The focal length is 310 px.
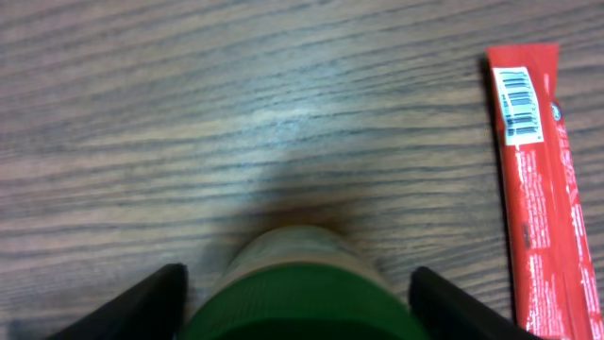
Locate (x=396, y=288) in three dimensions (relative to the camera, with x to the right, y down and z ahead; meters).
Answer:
(0.043, 0.052, 0.134)

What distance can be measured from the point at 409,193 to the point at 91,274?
0.473 ft

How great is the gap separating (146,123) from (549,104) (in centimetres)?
17.2

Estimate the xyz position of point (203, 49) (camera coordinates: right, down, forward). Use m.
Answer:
(-0.043, -0.053, 0.135)

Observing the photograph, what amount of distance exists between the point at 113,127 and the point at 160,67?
0.03 m

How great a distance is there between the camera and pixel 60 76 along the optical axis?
0.441 ft

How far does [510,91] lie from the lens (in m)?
0.12

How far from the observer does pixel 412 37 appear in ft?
0.45

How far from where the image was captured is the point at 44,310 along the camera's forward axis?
0.13 meters

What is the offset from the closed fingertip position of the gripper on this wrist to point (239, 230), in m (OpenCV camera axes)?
(-0.026, -0.008, 0.039)

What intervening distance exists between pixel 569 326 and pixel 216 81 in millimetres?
178

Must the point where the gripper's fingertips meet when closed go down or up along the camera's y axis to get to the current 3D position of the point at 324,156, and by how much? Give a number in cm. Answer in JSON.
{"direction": "up", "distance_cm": 4.0}

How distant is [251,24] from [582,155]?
159mm

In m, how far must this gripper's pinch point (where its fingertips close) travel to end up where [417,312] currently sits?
0.04

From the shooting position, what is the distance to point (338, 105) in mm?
135

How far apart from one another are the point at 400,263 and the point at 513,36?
0.11 meters

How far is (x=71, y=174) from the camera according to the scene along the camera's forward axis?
0.13 meters

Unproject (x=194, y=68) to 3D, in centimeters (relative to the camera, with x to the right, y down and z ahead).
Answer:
(-4.6, -4.4, 13.5)

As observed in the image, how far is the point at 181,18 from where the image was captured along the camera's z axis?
13.5 cm

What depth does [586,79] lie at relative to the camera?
0.14m

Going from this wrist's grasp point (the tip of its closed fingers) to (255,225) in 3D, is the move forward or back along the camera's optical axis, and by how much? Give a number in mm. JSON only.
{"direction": "forward", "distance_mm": 39}

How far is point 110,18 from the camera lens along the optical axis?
13.5cm
